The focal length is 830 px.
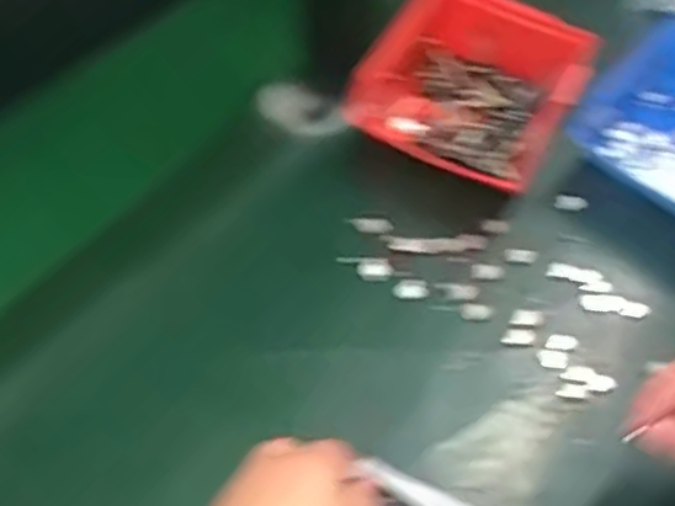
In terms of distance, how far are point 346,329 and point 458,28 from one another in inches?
9.37

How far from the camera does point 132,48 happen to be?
0.818 meters

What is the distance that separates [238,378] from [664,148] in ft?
1.080

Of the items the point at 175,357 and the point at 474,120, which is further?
the point at 474,120

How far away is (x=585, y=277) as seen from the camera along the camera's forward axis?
50.3cm

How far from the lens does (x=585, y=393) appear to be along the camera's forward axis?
45.8cm

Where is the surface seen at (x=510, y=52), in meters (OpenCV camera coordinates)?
(0.121, -0.140, 0.566)

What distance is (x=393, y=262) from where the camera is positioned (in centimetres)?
50.9

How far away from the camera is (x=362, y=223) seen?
52.7 centimetres

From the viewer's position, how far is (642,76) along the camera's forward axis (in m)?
0.580

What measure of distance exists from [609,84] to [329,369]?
0.953 ft

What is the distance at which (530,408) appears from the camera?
17.94 inches

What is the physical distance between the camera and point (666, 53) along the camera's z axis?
1.857 ft

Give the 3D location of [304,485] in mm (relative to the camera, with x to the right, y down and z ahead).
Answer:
(-14, 105, 374)

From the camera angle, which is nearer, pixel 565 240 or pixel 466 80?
pixel 565 240

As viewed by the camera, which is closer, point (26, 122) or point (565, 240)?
point (565, 240)

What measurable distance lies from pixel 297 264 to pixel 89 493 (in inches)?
6.98

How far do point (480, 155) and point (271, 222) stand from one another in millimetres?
149

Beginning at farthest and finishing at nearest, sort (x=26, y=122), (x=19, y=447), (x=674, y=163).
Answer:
(x=26, y=122), (x=674, y=163), (x=19, y=447)

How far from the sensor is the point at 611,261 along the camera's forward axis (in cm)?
51.5

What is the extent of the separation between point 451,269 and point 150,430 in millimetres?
204

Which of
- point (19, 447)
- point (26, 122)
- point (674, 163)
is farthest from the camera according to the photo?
point (26, 122)

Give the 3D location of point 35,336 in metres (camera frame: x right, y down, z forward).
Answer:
(-0.172, 0.048, 0.496)
